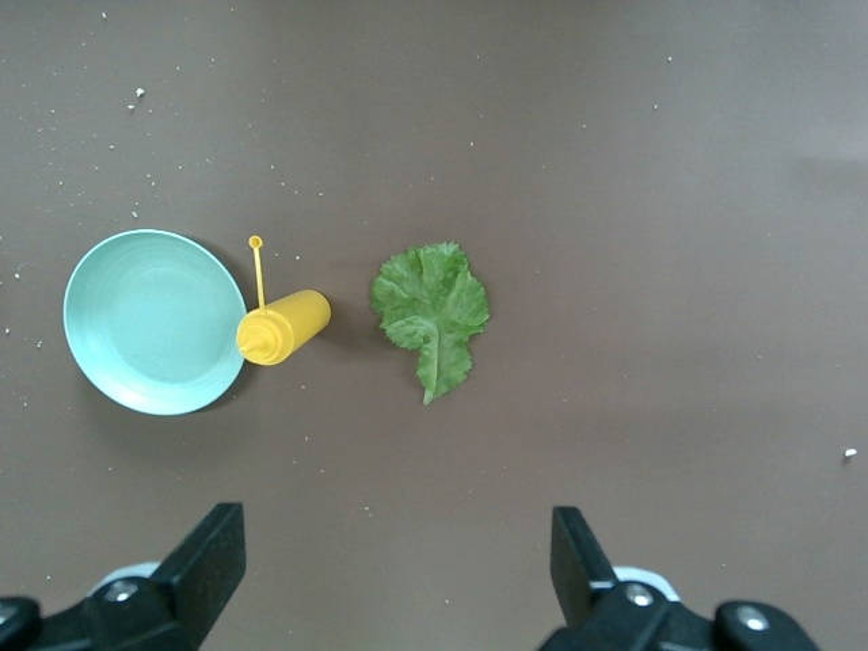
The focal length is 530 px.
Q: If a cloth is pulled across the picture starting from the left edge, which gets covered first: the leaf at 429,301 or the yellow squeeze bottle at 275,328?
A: The yellow squeeze bottle
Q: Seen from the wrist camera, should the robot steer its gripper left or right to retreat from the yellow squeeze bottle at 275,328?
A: Right
